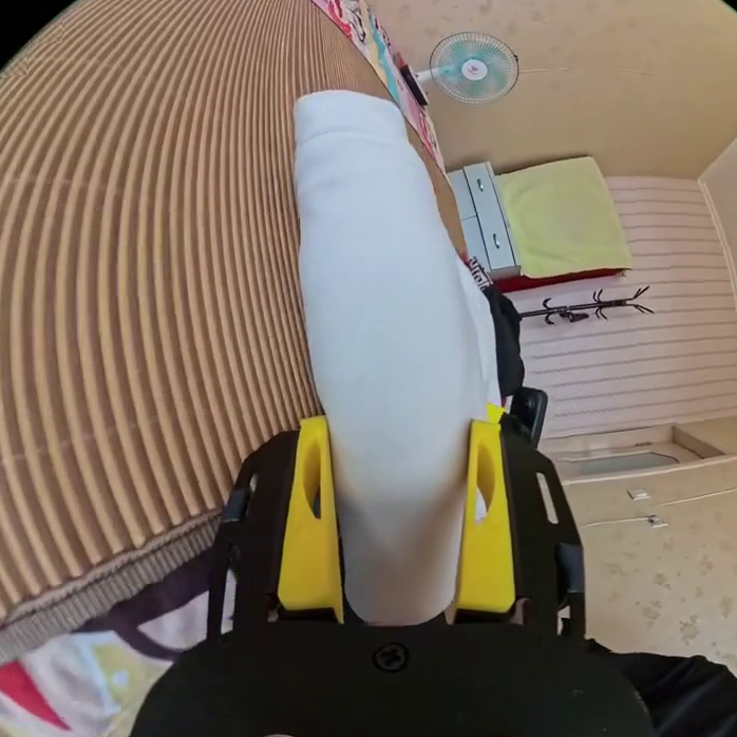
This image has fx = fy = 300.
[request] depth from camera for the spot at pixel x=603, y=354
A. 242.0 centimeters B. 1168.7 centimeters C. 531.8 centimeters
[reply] A
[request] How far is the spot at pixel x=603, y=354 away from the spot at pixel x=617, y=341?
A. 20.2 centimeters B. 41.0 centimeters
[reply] A
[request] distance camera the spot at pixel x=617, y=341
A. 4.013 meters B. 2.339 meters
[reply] B
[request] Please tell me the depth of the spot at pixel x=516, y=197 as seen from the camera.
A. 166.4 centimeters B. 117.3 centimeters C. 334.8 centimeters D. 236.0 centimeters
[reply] D
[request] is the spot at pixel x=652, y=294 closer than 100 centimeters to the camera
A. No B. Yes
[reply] A
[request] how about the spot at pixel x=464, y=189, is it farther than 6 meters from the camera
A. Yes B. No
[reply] B
